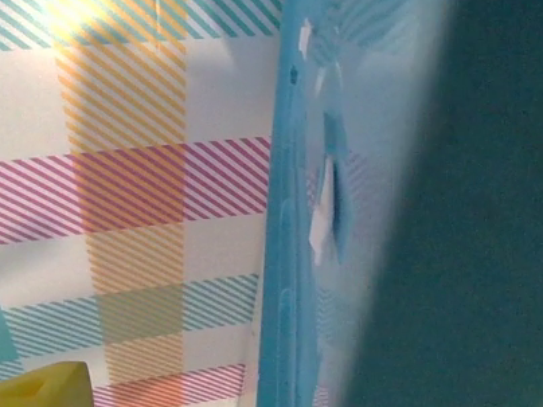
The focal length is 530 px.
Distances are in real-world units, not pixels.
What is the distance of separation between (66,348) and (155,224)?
0.20 meters

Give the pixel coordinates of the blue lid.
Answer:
(293,200)

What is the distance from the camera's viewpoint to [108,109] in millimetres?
369

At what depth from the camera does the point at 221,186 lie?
1.487 feet

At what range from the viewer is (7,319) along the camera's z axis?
19.11 inches

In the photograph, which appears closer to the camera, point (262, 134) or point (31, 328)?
point (262, 134)

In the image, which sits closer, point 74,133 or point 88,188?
point 74,133

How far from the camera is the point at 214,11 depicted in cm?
34.5

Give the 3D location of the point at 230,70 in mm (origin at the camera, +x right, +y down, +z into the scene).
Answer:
(-30, -96, 378)

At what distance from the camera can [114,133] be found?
1.262ft

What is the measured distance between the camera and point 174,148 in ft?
1.35

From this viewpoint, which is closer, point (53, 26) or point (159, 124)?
point (53, 26)

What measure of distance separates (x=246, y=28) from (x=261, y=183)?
0.479 feet

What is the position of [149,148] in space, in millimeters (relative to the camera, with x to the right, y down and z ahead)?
(-95, -43, 404)

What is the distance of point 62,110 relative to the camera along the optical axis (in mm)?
358

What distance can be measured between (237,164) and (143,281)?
16.0cm

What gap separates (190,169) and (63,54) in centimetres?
14.0

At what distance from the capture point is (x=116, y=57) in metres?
0.34
